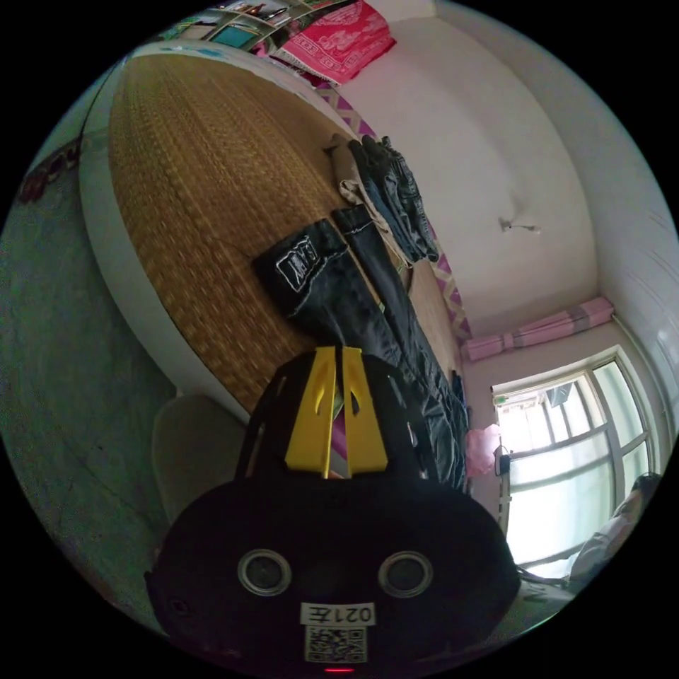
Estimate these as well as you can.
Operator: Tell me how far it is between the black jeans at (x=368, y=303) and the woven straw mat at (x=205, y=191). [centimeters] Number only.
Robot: 23.3
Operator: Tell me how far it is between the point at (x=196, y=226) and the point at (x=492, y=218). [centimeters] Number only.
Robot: 216.5
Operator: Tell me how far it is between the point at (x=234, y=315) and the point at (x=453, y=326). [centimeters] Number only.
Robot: 233.7
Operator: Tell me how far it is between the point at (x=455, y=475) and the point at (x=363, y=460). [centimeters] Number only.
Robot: 84.1
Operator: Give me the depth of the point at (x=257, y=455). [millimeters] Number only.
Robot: 62
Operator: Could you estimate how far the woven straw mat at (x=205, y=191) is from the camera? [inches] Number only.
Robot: 4.6
